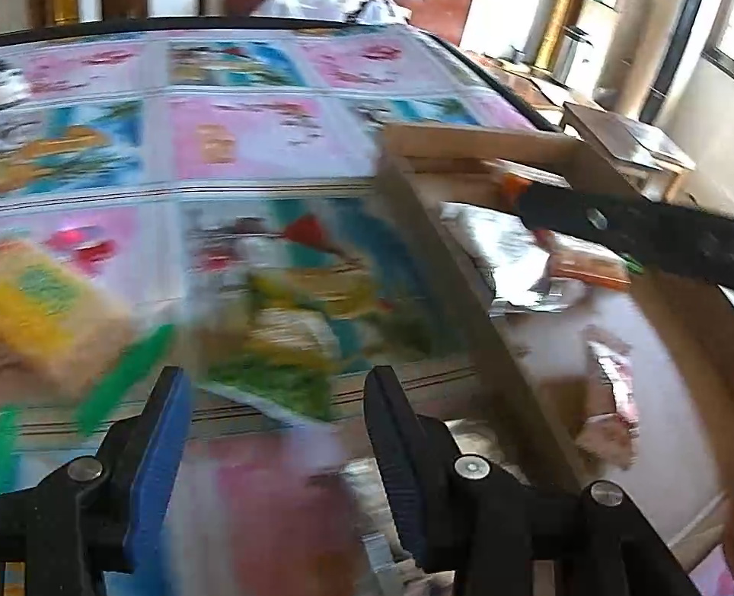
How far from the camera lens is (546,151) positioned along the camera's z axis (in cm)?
35.8

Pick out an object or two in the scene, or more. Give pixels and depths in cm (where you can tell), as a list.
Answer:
- cardboard box [441,231]: 23.6 cm
- silver pouch [381,512]
- green packet [282,360]: 17.7 cm

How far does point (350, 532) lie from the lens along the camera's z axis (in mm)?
160

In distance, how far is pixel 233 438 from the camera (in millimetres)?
172

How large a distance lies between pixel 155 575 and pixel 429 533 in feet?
0.377

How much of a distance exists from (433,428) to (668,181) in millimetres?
1961

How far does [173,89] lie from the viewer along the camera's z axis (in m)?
0.341

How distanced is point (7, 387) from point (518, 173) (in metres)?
0.328

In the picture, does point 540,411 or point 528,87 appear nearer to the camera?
point 540,411

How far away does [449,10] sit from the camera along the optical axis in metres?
1.682

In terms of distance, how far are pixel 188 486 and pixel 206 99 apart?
30.6 centimetres

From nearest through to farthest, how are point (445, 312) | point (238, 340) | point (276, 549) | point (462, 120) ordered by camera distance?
1. point (276, 549)
2. point (238, 340)
3. point (445, 312)
4. point (462, 120)

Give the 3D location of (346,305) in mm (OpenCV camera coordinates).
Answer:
(-10, 4, 233)

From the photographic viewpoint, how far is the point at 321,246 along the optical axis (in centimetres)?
25.6

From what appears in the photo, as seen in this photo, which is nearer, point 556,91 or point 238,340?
point 238,340

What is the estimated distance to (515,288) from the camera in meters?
0.227

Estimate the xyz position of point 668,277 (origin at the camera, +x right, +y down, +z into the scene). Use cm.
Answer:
(23.0, -0.9, 30.0)

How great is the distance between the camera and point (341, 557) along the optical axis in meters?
0.152
